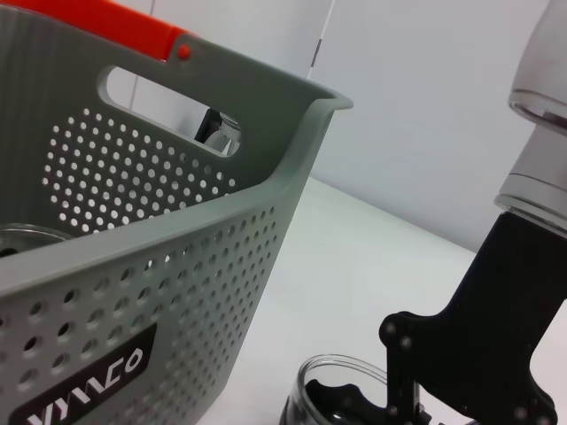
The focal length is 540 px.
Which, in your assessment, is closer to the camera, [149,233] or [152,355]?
[149,233]

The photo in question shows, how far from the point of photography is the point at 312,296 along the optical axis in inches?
19.27

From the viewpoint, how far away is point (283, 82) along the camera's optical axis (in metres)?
0.310

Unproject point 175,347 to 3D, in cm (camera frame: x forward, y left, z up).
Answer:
(21.2, 4.0, -5.2)

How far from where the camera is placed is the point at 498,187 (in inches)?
30.52

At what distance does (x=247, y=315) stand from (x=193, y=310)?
0.283 feet

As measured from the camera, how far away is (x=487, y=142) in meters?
0.767

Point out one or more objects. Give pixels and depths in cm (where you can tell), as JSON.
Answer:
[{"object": "clear glass teacup", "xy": [333, 390]}, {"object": "storage bin", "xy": [204, 248], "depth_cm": 19.5}]

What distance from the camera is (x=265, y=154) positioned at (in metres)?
0.323

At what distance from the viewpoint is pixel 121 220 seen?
38.0 cm

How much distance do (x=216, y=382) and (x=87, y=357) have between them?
0.149 metres

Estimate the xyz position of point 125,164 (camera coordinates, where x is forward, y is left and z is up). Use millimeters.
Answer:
(370, 104, 35)

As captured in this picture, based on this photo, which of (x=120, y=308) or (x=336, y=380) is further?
(x=336, y=380)

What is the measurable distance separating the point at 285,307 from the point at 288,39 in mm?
421

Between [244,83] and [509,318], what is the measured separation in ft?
0.636

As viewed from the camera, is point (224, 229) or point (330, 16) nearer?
point (224, 229)

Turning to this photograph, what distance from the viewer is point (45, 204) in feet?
1.301

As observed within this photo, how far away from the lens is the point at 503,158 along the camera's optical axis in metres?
0.764
